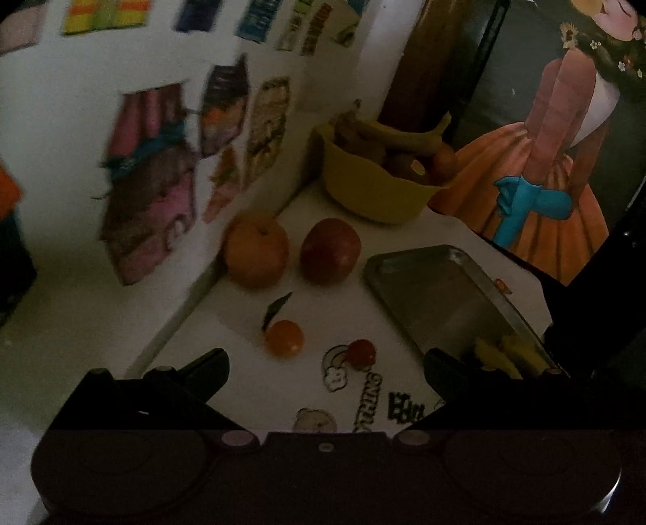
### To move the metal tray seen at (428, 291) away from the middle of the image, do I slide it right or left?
right

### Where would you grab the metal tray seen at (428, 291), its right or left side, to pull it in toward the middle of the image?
left

